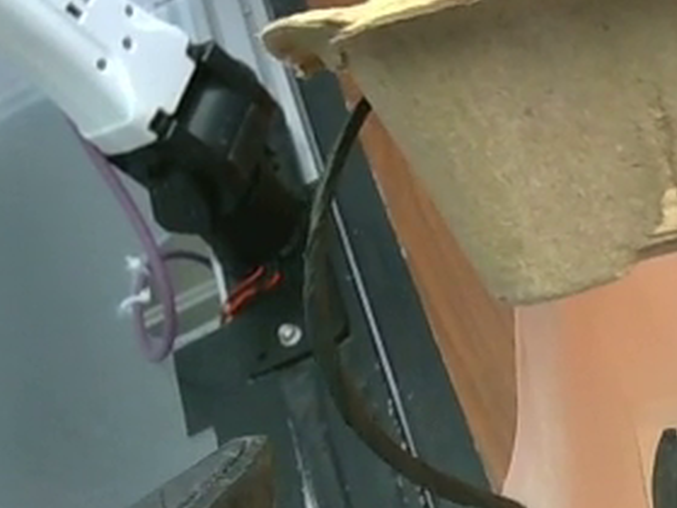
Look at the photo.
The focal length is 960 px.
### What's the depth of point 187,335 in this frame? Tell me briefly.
From the lens, point 187,335 is about 63.4 cm away.

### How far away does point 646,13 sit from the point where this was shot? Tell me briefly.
Measured from the camera, point 646,13 is 10.4 cm away.

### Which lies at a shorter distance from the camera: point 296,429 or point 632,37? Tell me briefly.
Of point 296,429 and point 632,37, the one in front from the camera's view is point 632,37.

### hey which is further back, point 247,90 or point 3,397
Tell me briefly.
From the camera's viewpoint, the farther of point 247,90 and point 3,397 is point 3,397.

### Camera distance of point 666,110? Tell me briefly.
The z-distance from the camera to point 666,110 is 11.2 cm.

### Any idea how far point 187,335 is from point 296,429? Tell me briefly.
The distance from point 187,335 to point 296,429 is 11.4 cm.

